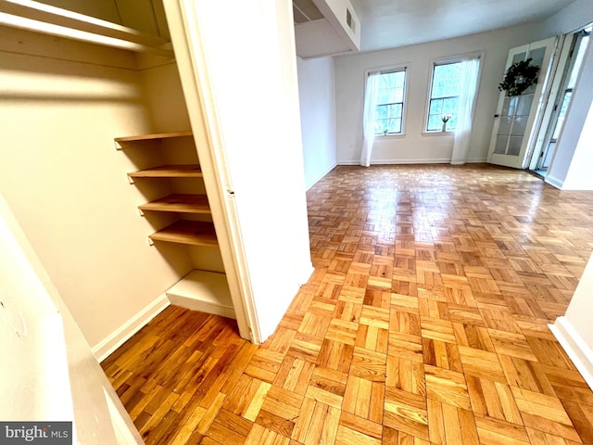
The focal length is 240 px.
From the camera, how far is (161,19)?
133 centimetres

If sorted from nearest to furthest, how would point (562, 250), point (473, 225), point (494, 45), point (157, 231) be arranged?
1. point (157, 231)
2. point (562, 250)
3. point (473, 225)
4. point (494, 45)

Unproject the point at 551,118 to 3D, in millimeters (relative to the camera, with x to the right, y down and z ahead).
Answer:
(4178, -1706, 3992)

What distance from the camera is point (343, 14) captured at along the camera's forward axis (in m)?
2.56

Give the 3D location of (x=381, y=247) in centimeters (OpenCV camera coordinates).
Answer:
(77, 23, 222)

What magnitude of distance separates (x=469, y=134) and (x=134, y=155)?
19.5ft

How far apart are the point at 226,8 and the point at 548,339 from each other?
210cm

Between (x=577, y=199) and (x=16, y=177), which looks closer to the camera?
(x=16, y=177)

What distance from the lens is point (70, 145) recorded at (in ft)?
3.86

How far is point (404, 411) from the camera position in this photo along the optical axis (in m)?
0.98

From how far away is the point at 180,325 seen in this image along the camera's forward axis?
1509 mm

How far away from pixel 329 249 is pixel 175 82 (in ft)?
5.55

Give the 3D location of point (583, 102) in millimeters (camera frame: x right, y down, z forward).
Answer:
(3621, -1515, 3080)

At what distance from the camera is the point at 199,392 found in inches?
43.6

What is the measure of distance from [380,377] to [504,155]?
5518mm

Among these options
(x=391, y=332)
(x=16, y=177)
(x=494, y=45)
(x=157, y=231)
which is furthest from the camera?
(x=494, y=45)

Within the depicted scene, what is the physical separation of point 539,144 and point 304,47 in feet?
14.2

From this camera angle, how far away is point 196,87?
92cm

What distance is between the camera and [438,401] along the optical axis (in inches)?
39.6

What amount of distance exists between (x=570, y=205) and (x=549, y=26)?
329 cm

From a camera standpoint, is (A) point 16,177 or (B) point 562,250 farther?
(B) point 562,250

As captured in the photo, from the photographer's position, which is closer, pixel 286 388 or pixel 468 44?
pixel 286 388

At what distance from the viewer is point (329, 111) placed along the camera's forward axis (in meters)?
5.32
